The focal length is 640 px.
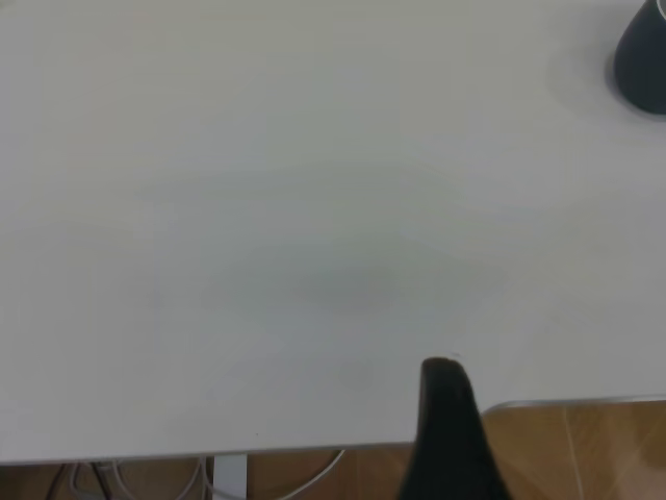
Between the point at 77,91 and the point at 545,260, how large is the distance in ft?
1.40

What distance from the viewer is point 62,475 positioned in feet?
3.86

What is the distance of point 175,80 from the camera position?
575 millimetres

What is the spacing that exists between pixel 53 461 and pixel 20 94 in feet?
1.06

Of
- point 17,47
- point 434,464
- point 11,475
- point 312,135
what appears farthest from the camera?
point 11,475

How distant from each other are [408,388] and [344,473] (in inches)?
43.49

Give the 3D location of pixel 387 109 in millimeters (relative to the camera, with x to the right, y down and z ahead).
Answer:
(42, -130, 561)

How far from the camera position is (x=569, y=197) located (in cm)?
52.3

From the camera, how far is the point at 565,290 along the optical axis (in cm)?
49.0

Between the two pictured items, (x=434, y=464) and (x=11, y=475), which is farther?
(x=11, y=475)

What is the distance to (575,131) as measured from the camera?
1.803ft

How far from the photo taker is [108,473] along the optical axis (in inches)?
46.29

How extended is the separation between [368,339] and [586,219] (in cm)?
20.2

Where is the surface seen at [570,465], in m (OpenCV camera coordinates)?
(0.442, 0.398, 1.233)

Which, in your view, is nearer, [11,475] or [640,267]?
[640,267]

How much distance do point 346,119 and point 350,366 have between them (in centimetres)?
22.0

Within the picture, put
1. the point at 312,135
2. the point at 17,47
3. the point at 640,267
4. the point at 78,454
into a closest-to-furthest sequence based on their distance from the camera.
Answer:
the point at 78,454, the point at 640,267, the point at 312,135, the point at 17,47

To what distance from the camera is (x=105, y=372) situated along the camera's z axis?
46.6 centimetres

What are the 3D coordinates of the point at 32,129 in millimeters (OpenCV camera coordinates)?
(-264, -110, 554)

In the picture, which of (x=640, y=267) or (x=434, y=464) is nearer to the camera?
(x=434, y=464)

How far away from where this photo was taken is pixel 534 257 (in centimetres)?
50.1

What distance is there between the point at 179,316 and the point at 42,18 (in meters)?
0.34

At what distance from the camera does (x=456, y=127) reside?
55.2cm
